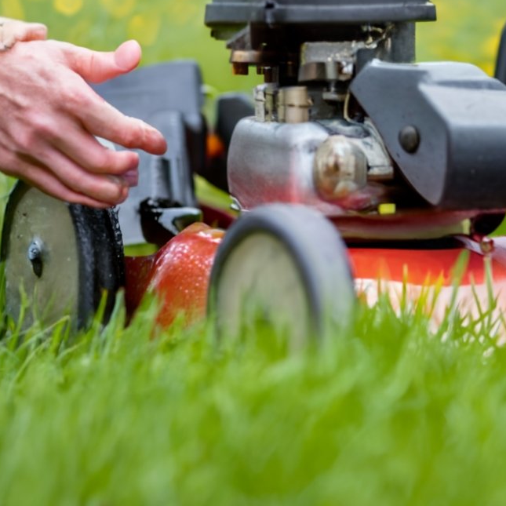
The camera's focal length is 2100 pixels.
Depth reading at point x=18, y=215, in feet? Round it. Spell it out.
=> seven feet
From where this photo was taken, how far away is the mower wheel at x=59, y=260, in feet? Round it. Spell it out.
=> seven feet
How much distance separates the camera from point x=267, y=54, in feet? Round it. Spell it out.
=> seven feet
